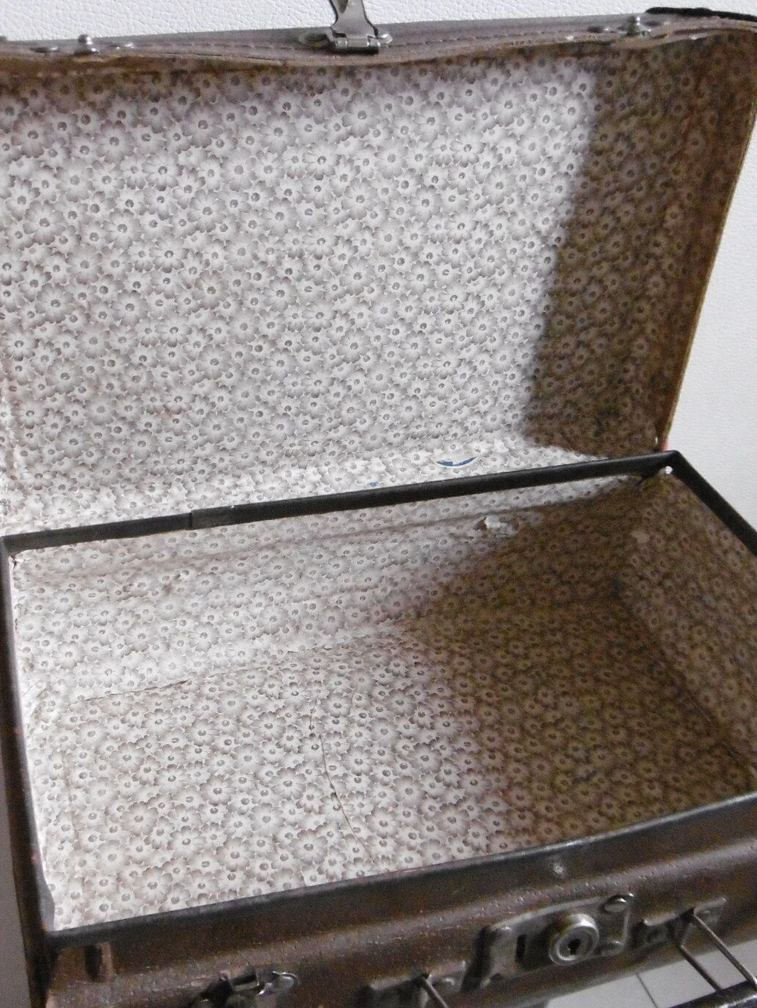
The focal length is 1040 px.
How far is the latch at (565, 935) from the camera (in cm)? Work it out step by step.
Edges: (479, 955), (631, 918)
Physical span ~ 6.5 cm
Span in pixels = sqrt((631 - 479)**2 + (955 - 918)**2) = 156 px
Distance from the camera = focal length * physical span / span in pixels = 1040 * 6.5 / 156 = 43.3 cm
